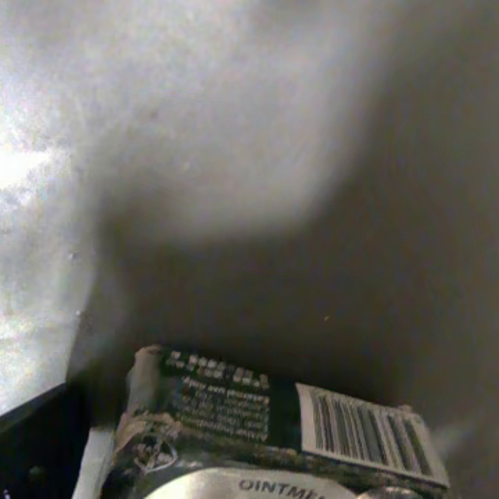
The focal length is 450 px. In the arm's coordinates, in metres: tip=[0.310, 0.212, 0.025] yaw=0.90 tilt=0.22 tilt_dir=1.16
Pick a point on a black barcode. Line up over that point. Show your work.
Black barcode: at (368, 434)
Going straight down, the gripper lands at: (291, 409)
Offset right in the image ≈ 0.014 m
Offset up in the image ≈ 0.000 m
Image right, in the arm's axes = (cos(yaw), sin(yaw)) = (cos(0.90), sin(0.90)) = (0.622, 0.783)
Image up, in the arm's axes = (-sin(yaw), cos(yaw)) = (-0.783, 0.622)
Move = offset right × image right + offset up × image up = 0.014 × (0.622, 0.783) + 0.000 × (-0.783, 0.622) = (0.009, 0.011) m
Goal = tip + move = (0.310, 0.212) + (0.009, 0.011) = (0.319, 0.223) m
Distance to move = √(0.009² + 0.011²) = 0.014 m
Lined up before moving (within 0.02 m)? 0.014 < 0.02, so yes
